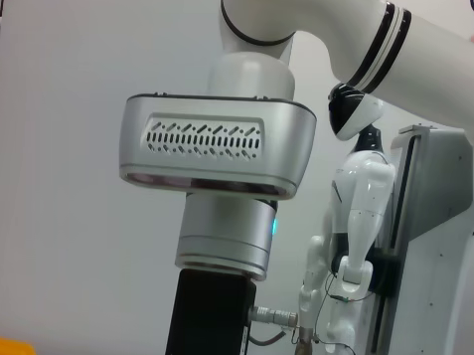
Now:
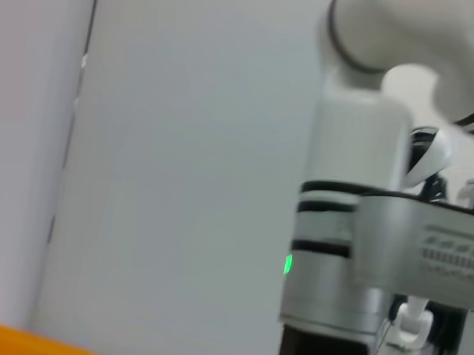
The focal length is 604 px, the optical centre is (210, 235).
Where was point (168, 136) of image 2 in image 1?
[95, 106]
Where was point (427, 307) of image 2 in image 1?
[367, 258]
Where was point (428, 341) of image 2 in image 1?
[370, 290]
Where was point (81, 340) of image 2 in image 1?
[21, 324]
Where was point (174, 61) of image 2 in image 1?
[94, 24]
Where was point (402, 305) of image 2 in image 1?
[344, 258]
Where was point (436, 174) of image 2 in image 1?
[370, 125]
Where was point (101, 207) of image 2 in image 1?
[30, 184]
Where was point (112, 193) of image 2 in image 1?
[40, 169]
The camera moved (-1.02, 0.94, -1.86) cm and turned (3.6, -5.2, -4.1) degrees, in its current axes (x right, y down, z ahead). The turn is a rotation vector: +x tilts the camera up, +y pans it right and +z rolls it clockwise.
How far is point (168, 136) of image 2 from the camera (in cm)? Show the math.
In image 1: (95, 106)
Lens distortion: small
Corrected for the turn = (95, 106) rotated by (-3.6, 5.2, 4.1) degrees = (160, 141)
Disparity in x = 160 - 168 = -8 px, too small to triangulate
Estimated depth ≈ 87.2 cm
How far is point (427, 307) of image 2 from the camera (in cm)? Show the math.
In image 1: (367, 258)
Lens distortion: small
Corrected for the turn = (367, 258) rotated by (-3.6, 5.2, 4.1) degrees = (425, 311)
Disparity in y = 311 - 307 = 4 px, too small to triangulate
Estimated depth ≈ 197.7 cm
